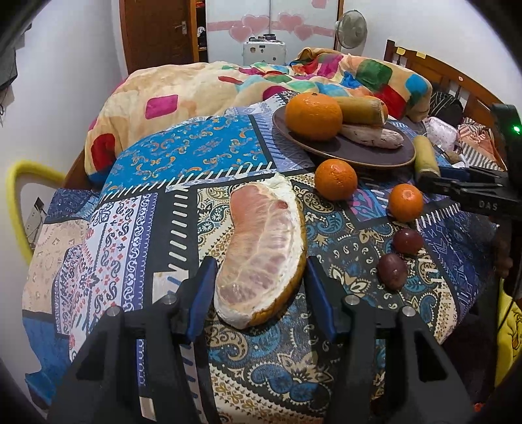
Question: Quick check: the peeled pomelo wedge wider than 2 cm? Return a boolean.
Answer: true

Question: Compute the norm of the vector from the peeled pomelo wedge at (264,241) to the colourful quilt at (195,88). Give it in cm. Number only.
Answer: 52.9

Question: From the camera's point of view, which is nearer: the peeled pomelo wedge or the table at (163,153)?
Answer: peeled pomelo wedge

Question: Where along the depth axis is the colourful quilt, counting from the camera in cm? Number only.
Answer: 45.9

